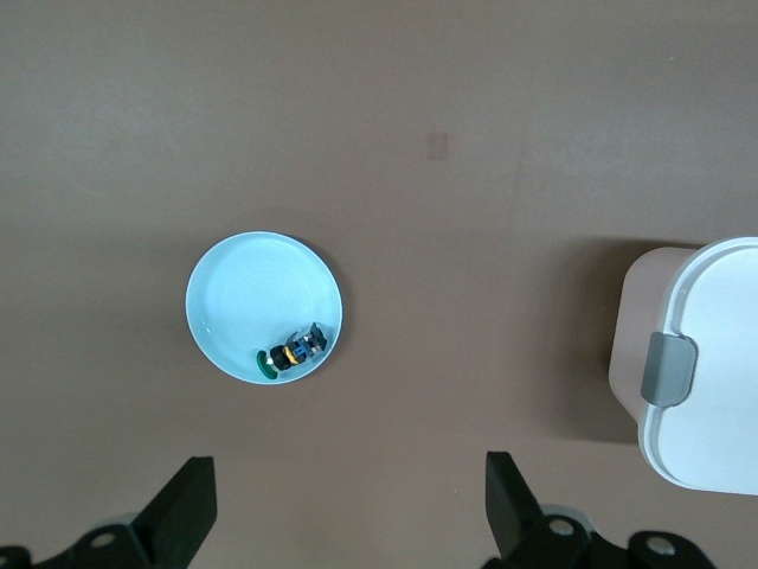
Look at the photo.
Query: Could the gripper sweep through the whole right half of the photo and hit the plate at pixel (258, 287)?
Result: no
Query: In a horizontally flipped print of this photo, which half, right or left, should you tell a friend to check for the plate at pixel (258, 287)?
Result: right
